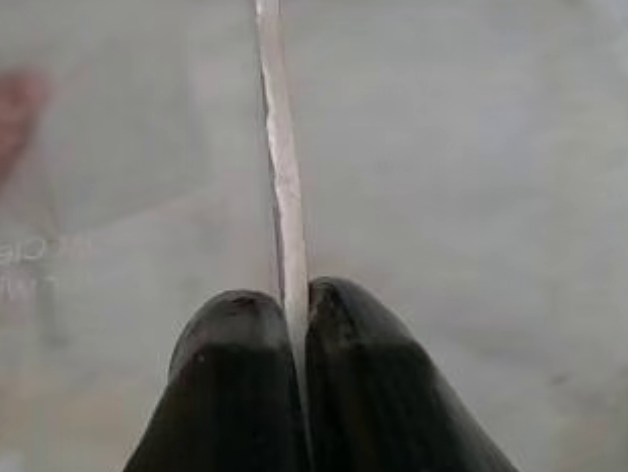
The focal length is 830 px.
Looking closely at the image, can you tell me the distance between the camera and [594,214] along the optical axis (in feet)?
2.148

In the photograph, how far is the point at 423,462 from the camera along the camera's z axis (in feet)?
0.213

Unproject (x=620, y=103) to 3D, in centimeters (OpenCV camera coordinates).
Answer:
(23.5, -10.2, 66.7)

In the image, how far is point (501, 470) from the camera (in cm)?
6.7

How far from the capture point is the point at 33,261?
12.5cm

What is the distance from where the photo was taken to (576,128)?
0.670 meters

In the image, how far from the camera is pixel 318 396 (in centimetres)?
8.0

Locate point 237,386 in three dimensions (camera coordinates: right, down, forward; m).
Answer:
(-0.007, 0.013, 0.070)

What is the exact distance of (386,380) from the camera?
0.072m

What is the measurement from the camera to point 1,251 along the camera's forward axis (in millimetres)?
127

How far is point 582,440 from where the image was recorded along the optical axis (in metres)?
0.626
